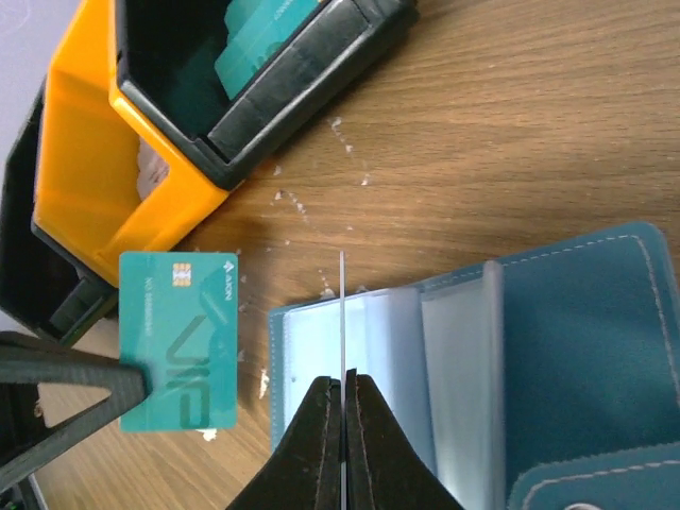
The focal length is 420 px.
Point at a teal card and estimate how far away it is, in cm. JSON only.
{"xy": [177, 298], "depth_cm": 19.3}
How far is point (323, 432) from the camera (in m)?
0.068
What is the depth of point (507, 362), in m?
0.111
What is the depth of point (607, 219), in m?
0.119
